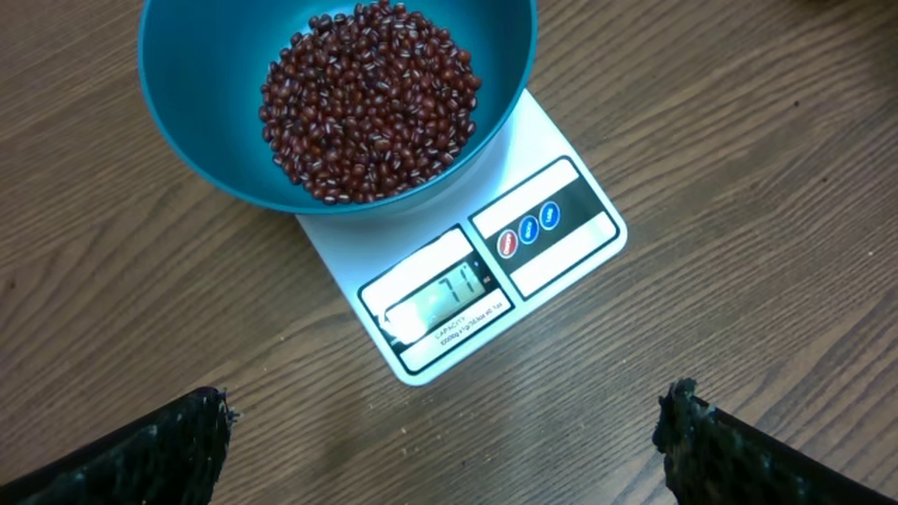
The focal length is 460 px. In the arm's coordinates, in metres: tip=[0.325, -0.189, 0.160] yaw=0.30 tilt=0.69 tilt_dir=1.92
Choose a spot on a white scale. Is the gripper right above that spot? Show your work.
White scale: at (446, 267)
Where the gripper would land: (460, 383)
Offset right in the image: about -0.007 m
Offset up in the image: about 0.062 m
Image right, in the arm's axes = (cos(yaw), sin(yaw)) = (cos(0.30), sin(0.30)) = (0.955, 0.296)
Image up, in the arm's axes = (-sin(yaw), cos(yaw)) = (-0.296, 0.955)
Move = offset right * image right + offset up * image up = -0.007 * (0.955, 0.296) + 0.062 * (-0.296, 0.955) = (-0.025, 0.057) m
Target = tip + move = (0.325, -0.189) + (-0.025, 0.057) = (0.300, -0.132) m
Length of the move = sqrt((-0.025)^2 + 0.057^2) = 0.062 m
Lined up (within 0.02 m)? 0.062 >= 0.02, so no
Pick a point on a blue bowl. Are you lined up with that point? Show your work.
Blue bowl: at (211, 42)
Where the gripper would land: (460, 383)
Offset right in the image: about -0.121 m
Offset up in the image: about 0.162 m
Image right, in the arm's axes = (cos(yaw), sin(yaw)) = (cos(0.30), sin(0.30)) = (0.955, 0.296)
Image up, in the arm's axes = (-sin(yaw), cos(yaw)) = (-0.296, 0.955)
Move = offset right * image right + offset up * image up = -0.121 * (0.955, 0.296) + 0.162 * (-0.296, 0.955) = (-0.164, 0.119) m
Target = tip + move = (0.325, -0.189) + (-0.164, 0.119) = (0.161, -0.070) m
Length of the move = sqrt((-0.164)^2 + 0.119^2) = 0.203 m
Lined up (within 0.02 m)? 0.203 >= 0.02, so no
